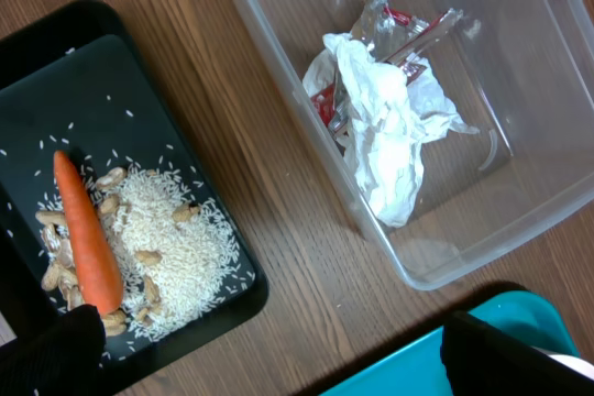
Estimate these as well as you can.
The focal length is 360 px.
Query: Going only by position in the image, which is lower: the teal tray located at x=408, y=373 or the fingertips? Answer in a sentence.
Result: In the image, the teal tray located at x=408, y=373 appears lower than the fingertips.
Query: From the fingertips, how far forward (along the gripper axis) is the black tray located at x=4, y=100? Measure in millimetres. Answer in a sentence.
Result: Ignoring sideways offset, the black tray located at x=4, y=100 is ahead of the fingertips along the tool axis by 226 mm.
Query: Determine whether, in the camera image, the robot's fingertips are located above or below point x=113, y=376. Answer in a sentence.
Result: The robot's fingertips appear above point x=113, y=376 in the camera image.
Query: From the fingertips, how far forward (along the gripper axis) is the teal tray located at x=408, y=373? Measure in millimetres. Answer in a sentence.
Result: Ignoring sideways offset, the teal tray located at x=408, y=373 is ahead of the fingertips along the tool axis by 155 mm.
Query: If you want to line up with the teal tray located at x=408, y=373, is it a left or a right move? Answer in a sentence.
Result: Horizontally, the teal tray located at x=408, y=373 is offset from the gripper to the right.
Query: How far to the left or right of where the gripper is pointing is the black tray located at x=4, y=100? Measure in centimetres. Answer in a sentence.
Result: In the left-right direction, the black tray located at x=4, y=100 is displaced from the claw by 22 cm left.
